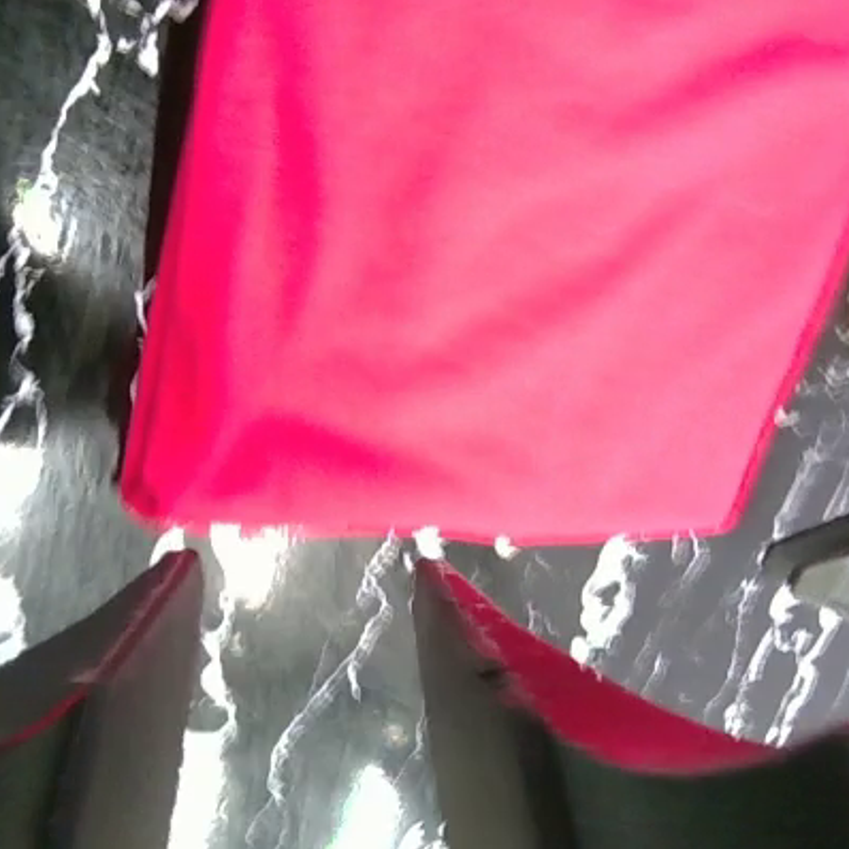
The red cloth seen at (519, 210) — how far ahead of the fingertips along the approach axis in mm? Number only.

95

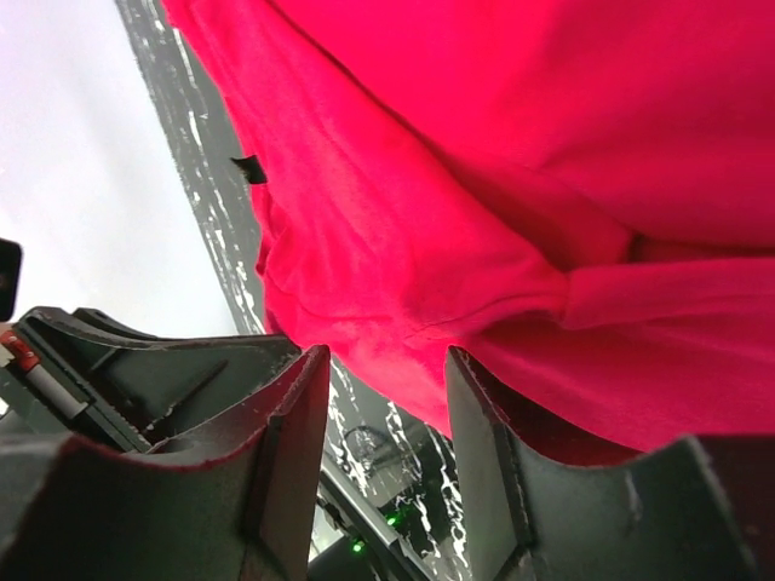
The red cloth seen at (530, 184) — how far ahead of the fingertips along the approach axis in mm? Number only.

14

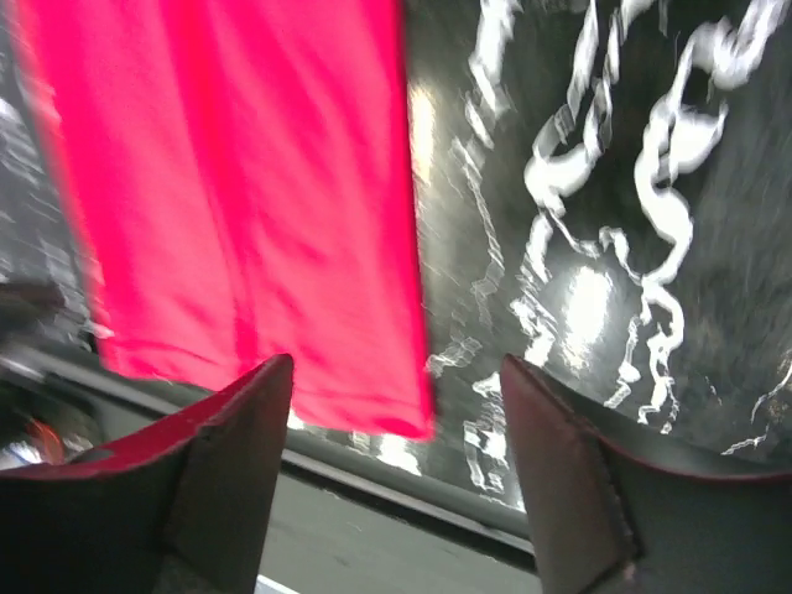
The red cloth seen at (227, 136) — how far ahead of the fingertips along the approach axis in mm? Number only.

139

